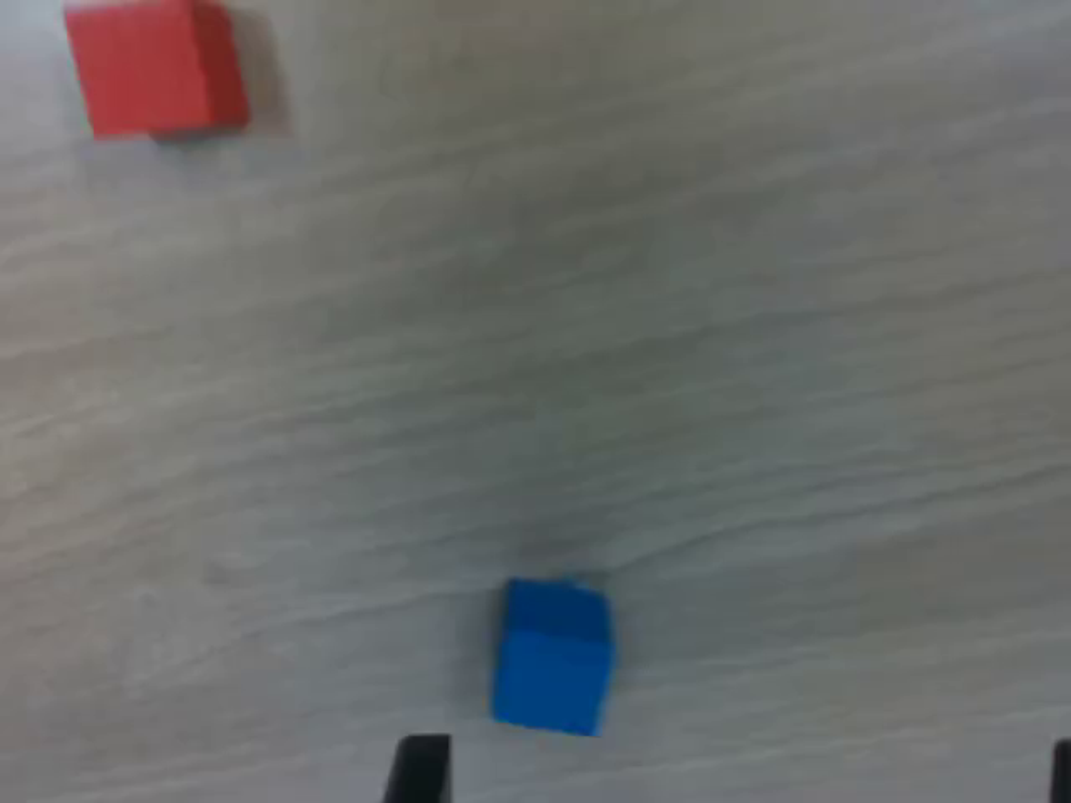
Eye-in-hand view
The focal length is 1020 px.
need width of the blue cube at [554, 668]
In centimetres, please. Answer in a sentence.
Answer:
The true width of the blue cube at [554, 668] is 2.6 cm.
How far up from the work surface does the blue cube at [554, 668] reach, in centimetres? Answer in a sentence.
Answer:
In this pose, the height of the blue cube at [554, 668] is 3.0 cm.
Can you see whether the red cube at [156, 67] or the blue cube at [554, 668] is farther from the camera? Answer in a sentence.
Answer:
Comparing the blue cube at [554, 668] and the red cube at [156, 67], the more distant object is the blue cube.
